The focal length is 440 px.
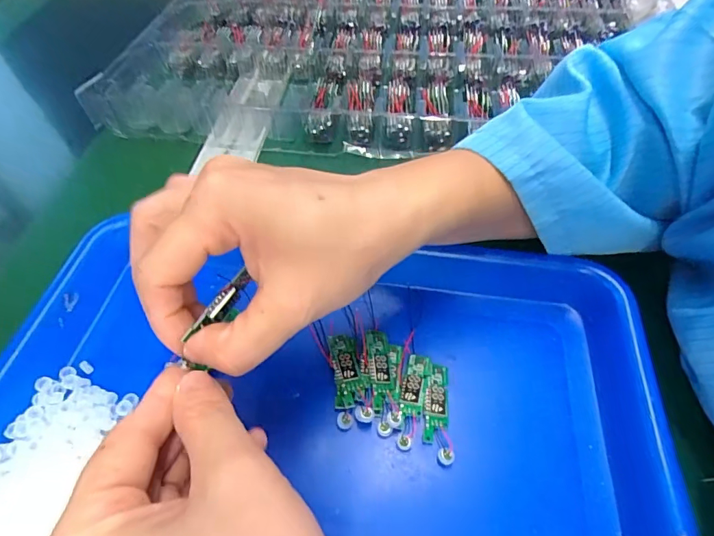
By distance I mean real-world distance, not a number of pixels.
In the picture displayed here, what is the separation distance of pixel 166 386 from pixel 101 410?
92 millimetres

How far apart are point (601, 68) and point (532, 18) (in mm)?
249

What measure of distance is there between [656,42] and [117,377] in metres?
0.34

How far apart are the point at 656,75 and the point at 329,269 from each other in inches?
7.65

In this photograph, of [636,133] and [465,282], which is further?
[465,282]

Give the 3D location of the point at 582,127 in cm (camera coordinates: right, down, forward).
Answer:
(11.9, -7.4, 23.1)

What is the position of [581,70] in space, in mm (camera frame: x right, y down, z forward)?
(128, -113, 251)

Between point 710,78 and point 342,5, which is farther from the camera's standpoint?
point 342,5

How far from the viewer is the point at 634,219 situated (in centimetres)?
23.6

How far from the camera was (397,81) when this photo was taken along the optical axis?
404mm

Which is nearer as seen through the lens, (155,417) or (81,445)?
(155,417)

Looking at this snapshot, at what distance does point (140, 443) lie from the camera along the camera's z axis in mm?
141

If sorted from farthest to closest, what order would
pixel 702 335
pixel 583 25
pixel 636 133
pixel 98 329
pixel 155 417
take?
pixel 583 25
pixel 98 329
pixel 636 133
pixel 702 335
pixel 155 417

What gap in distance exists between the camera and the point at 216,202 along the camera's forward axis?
0.496 feet

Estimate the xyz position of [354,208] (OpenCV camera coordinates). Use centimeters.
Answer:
(-0.1, -2.3, 17.3)

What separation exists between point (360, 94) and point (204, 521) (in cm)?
35.6

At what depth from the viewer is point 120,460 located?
0.433 feet

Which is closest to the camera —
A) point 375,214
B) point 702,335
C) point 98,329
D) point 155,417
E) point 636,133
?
point 155,417

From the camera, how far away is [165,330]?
0.550ft

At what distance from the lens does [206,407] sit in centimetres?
14.8

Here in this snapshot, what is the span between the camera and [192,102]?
373mm

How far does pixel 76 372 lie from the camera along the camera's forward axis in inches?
9.69

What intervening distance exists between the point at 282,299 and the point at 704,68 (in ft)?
0.75
